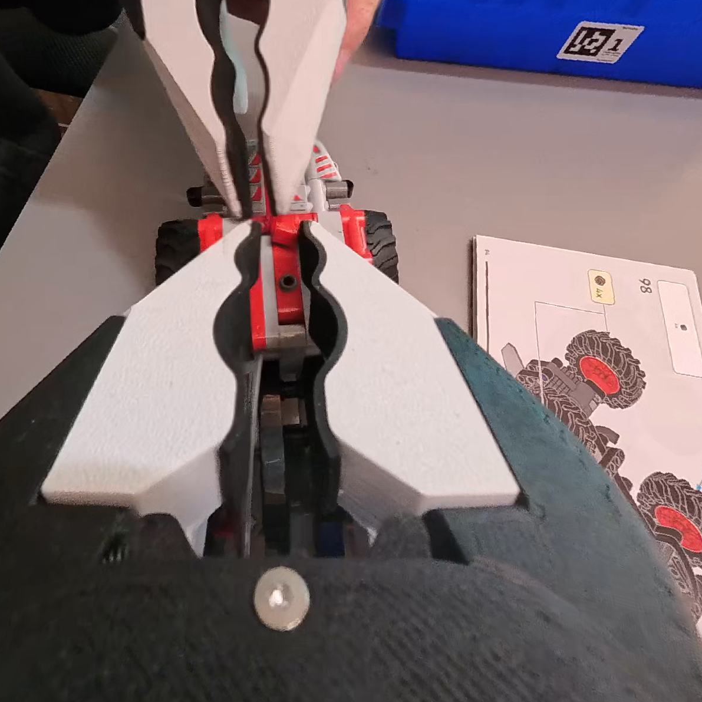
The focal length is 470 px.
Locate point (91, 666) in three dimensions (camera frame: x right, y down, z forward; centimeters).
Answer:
(-2.5, 2.9, 4.8)

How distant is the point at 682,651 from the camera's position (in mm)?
62

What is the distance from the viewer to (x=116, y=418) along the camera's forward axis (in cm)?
7.2

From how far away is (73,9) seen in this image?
25.4cm

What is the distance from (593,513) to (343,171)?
0.26 m

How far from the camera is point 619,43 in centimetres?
31.3

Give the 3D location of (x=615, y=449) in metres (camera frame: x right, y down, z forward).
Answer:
(0.123, 0.042, 0.266)

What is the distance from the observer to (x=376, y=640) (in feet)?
0.17

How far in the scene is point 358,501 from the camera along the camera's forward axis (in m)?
0.08

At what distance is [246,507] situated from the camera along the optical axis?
14.3 centimetres

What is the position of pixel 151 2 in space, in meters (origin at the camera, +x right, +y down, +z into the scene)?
(-0.062, -0.109, 0.123)

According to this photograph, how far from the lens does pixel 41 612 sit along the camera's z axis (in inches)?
1.95

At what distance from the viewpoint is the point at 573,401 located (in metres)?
0.27
